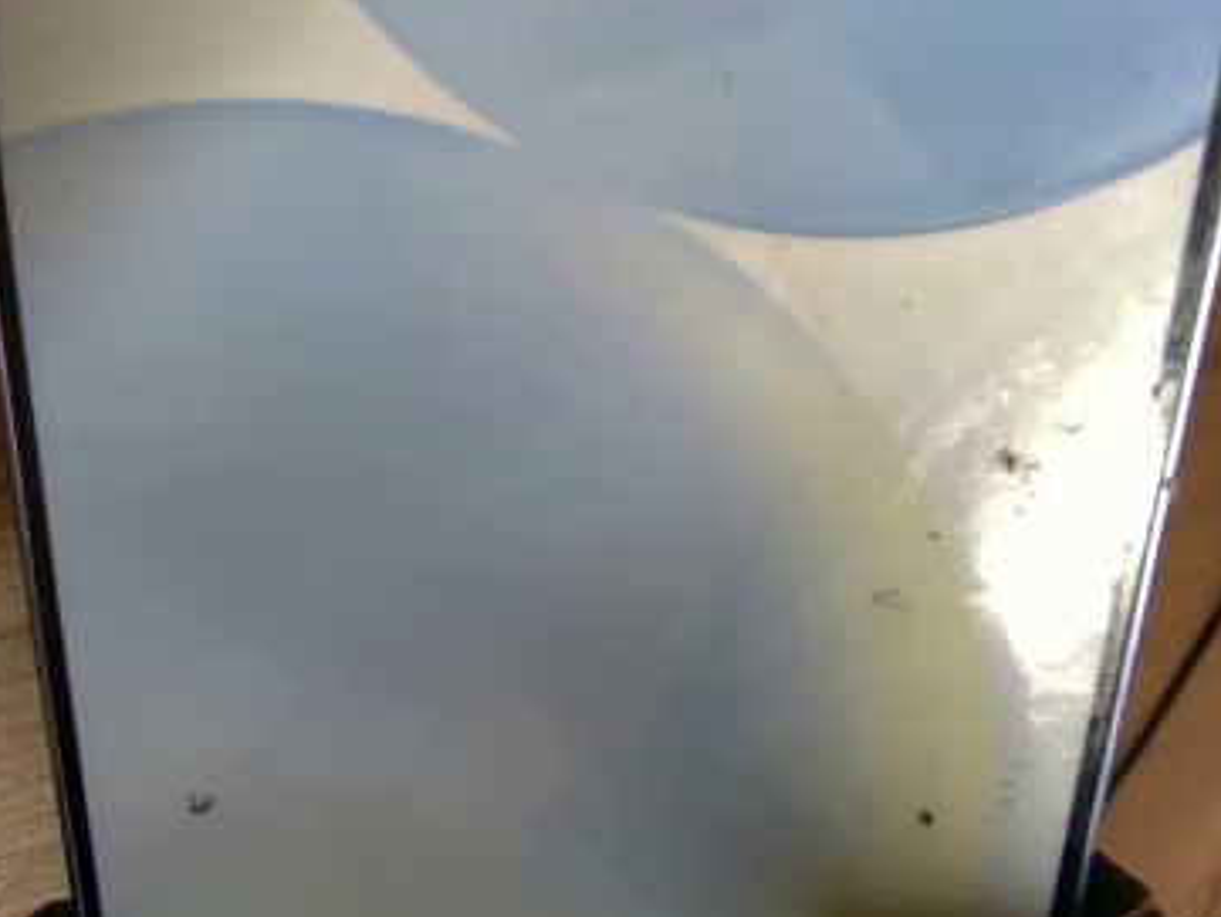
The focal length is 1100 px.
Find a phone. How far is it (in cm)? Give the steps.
Position in the image: (600, 306)
Edges: (28, 571), (1148, 571)
Span in the image = 1148 - 28 = 1120 px
Physical span: about 7.2 cm
Depth = focal length * physical span / span in the image = 1100 * 7.2 / 1120 = 7.1 cm
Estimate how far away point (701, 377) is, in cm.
6.7
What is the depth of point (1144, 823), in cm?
44.5
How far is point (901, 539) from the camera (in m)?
0.07
